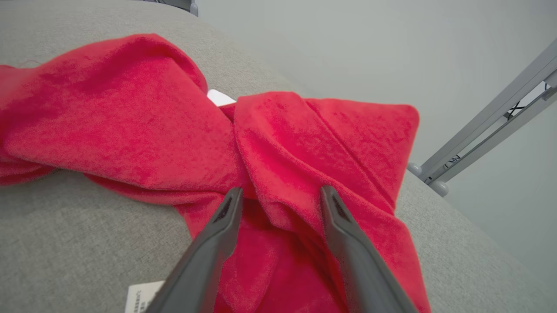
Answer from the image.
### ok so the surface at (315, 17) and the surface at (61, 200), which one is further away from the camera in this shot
The surface at (315, 17) sits farther back.

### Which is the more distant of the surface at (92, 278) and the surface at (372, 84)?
The surface at (372, 84) sits farther back.

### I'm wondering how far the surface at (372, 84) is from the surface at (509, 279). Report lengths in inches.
They're about 18.0 inches apart.

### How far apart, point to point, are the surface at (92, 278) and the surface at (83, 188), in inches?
Roughly 2.4 inches in a straight line.

